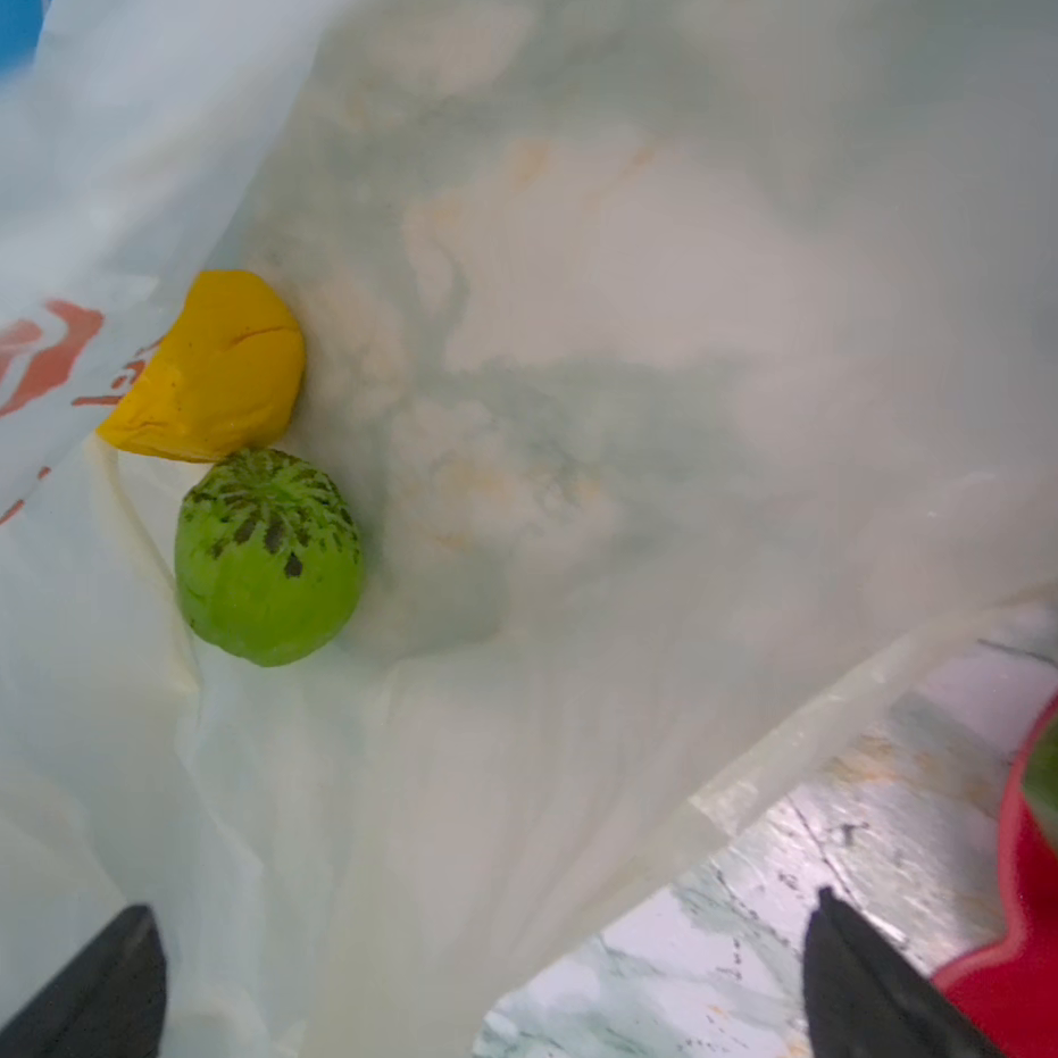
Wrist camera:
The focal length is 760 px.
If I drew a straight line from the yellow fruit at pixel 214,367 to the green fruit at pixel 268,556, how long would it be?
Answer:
71 mm.
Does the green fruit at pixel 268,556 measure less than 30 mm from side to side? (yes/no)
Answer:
No.
